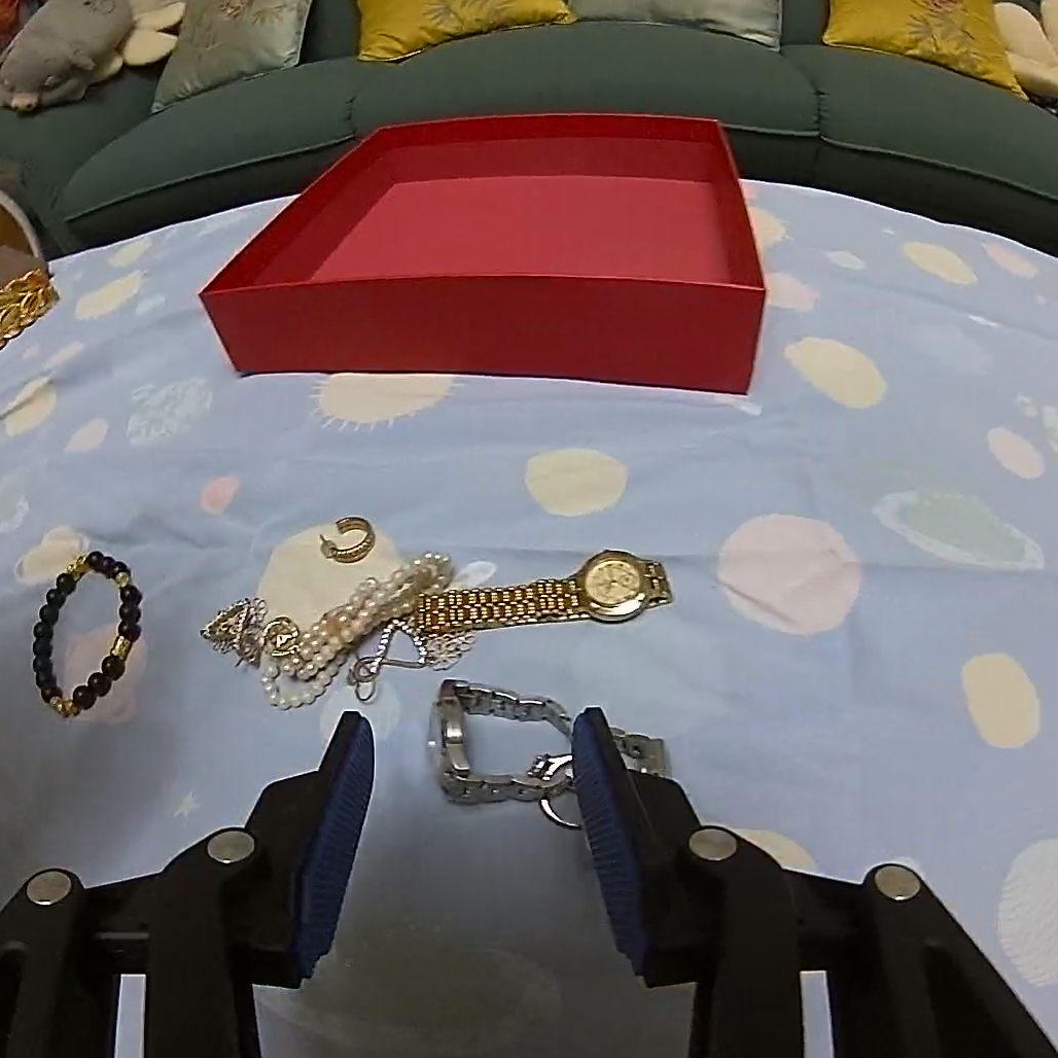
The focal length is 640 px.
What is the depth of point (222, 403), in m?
0.28
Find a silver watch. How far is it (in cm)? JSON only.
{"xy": [545, 781], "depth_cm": 15.5}
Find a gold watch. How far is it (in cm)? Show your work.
Pixel: (613, 586)
Opposite edges: (418, 601), (668, 581)
Span in the image = √((668 - 418)² + (601 - 581)²) = 251 px
Real span ≈ 7.7 cm
Distance = focal length · real span / span in the image = 640 · 7.7 / 251 = 19.6 cm
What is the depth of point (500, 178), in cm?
39.1
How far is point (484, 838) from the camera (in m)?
0.15
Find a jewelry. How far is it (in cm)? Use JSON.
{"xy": [99, 683], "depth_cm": 19.5}
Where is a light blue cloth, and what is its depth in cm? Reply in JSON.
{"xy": [980, 554], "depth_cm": 16.9}
